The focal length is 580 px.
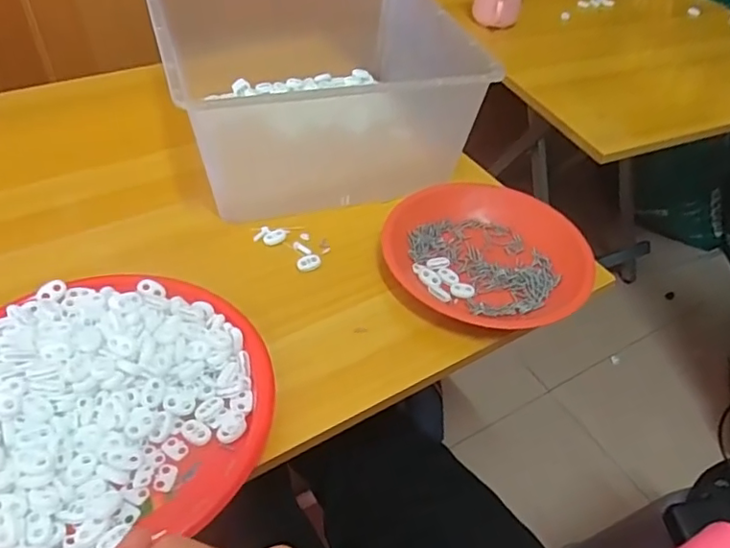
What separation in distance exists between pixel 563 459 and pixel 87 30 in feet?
3.22

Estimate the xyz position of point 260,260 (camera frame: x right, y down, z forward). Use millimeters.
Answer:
(-96, -12, 545)

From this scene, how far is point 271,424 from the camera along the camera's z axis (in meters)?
0.43

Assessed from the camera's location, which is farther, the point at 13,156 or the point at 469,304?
the point at 13,156

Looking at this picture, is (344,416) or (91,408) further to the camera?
(344,416)

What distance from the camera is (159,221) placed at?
58.3 cm

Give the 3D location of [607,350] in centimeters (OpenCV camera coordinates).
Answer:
(44.9, 14.2, 106.2)

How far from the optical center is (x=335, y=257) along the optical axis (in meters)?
0.55

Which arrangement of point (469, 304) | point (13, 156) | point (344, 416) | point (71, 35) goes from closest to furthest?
point (344, 416) → point (469, 304) → point (13, 156) → point (71, 35)

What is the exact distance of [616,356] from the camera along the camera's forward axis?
1.06 metres

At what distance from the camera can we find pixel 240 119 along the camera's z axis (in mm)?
667

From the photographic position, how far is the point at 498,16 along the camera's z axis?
87.2 cm

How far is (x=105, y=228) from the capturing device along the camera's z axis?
1.893 ft

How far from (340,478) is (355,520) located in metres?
0.04

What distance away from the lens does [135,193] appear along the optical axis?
2.025 ft

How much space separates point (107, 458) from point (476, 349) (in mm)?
285

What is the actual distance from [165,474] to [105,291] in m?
0.16

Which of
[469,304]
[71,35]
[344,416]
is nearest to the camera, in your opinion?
[344,416]

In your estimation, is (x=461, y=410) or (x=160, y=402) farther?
(x=461, y=410)

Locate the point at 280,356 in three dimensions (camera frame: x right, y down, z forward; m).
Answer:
(-0.068, 0.067, 0.477)

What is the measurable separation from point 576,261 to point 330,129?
0.31 metres

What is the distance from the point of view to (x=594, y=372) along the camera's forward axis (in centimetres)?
106.2

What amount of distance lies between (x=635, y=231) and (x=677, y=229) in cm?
15.4
